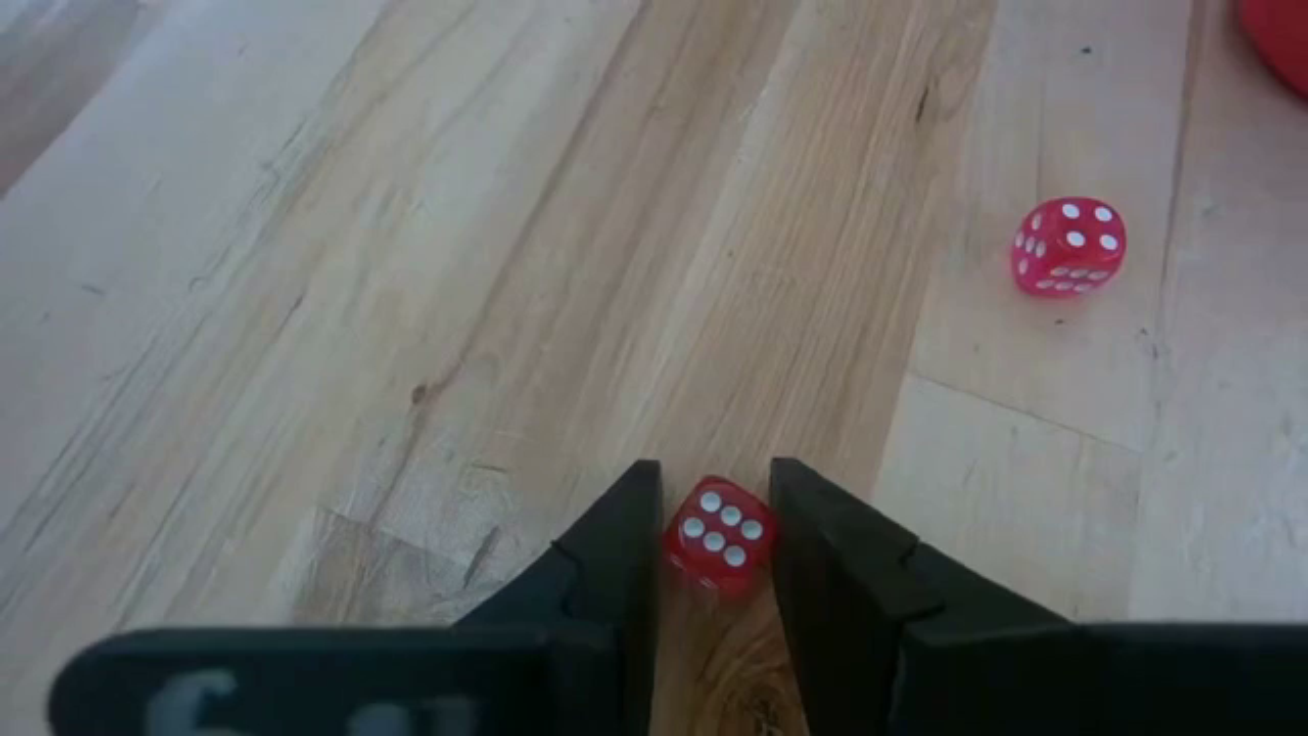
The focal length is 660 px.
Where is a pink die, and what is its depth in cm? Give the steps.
Position in the image: (1069, 242)
Edges: (1068, 199), (1068, 295)
Apparent size = 295 - 199 = 96 px
Physical size ≈ 1.7 cm
Depth = focal length · physical size / apparent size = 660 · 1.7 / 96 = 11.7 cm
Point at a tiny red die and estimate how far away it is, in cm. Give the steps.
Position in the image: (720, 534)
Edges: (692, 580), (750, 493)
Apparent size = √((750 - 692)² + (580 - 493)²) = 105 px
Physical size ≈ 1.6 cm
Depth = focal length · physical size / apparent size = 660 · 1.6 / 105 = 10.1 cm
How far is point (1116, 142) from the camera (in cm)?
13.8
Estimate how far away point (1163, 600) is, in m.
0.108
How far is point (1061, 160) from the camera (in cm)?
13.6
